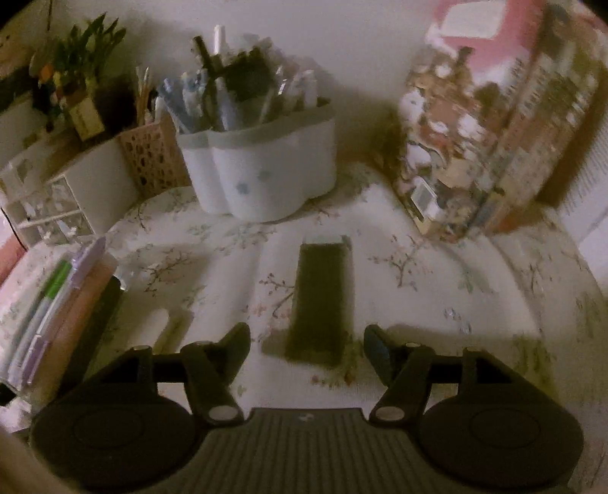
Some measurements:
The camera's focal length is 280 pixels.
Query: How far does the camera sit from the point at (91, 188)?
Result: 246 mm
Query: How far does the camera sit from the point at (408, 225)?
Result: 219 mm
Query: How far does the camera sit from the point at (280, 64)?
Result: 185 mm
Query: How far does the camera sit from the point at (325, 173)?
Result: 257 mm
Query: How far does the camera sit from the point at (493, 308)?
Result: 157 mm
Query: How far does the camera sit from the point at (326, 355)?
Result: 156 mm
